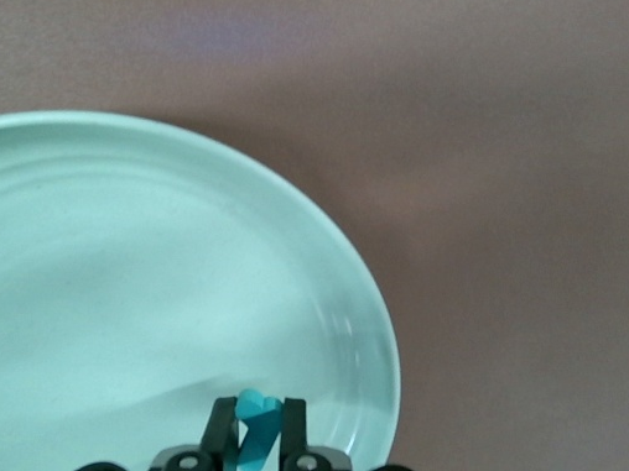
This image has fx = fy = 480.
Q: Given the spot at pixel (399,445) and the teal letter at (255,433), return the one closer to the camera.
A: The teal letter at (255,433) sits closer.
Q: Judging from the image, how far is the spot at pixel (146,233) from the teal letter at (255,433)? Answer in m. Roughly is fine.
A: Just about 0.07 m.
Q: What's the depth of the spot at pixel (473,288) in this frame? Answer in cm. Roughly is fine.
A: 19 cm from the camera.
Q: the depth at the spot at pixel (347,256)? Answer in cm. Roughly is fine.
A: Maybe 15 cm.
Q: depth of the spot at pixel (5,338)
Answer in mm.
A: 158 mm, roughly.
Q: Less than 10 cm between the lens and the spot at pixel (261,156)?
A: Nope.
